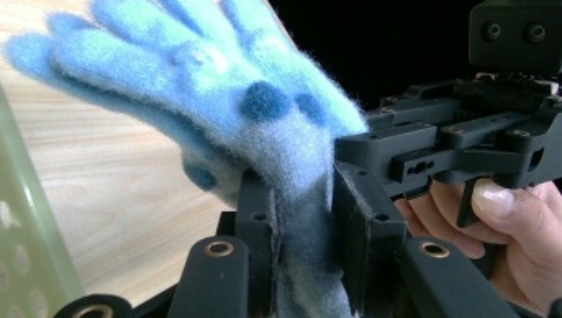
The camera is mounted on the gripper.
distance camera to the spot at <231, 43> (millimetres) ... 100
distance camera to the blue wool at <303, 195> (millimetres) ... 86
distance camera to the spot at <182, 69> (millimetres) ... 86
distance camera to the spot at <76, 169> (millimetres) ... 207
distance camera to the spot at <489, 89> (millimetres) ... 169
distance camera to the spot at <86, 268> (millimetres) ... 184
